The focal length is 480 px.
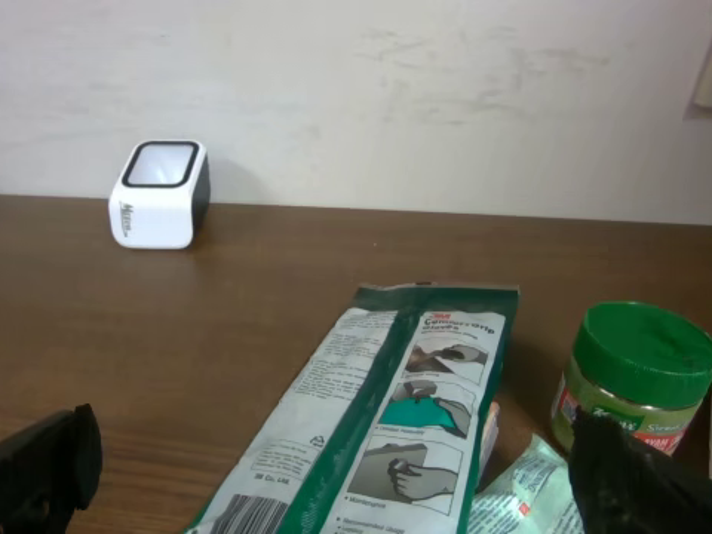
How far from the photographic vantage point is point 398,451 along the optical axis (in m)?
0.257

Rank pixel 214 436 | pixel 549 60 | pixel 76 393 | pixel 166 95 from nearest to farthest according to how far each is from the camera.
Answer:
pixel 214 436, pixel 76 393, pixel 549 60, pixel 166 95

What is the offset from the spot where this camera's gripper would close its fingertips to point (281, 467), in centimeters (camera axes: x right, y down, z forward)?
(-3.4, 7.6, 16.8)

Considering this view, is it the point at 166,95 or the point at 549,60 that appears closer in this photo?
the point at 549,60

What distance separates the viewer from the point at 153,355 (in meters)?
0.366

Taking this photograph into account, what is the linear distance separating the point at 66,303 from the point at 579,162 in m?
0.577

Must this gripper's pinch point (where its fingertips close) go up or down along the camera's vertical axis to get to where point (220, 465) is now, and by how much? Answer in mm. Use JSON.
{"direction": "down", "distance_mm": 85}

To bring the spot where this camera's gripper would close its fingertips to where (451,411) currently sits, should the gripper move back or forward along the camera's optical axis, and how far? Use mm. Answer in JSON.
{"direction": "forward", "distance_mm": 182}

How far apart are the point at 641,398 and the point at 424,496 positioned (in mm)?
123

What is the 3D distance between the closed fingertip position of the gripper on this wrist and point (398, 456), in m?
0.175

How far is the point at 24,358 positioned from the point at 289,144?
371mm

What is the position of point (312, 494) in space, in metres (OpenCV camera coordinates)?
(-0.022, 0.116, 0.243)

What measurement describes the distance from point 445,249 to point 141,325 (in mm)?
320

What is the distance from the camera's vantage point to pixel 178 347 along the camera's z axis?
376 mm

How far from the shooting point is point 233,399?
0.330 metres

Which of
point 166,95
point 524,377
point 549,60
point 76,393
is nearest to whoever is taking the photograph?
point 76,393

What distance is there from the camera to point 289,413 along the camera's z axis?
0.997ft

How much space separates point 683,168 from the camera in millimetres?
586

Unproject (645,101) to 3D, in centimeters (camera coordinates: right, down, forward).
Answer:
(32.0, -18.3, 55.1)

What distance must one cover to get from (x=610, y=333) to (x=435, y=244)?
0.945 ft

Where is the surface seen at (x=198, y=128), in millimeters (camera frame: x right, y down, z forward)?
(-199, -174, 590)

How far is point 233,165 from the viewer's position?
611 mm

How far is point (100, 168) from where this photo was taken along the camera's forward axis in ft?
2.037

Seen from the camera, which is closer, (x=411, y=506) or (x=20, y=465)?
(x=20, y=465)

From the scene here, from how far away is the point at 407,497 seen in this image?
232mm

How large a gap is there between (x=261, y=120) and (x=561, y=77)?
0.345 meters
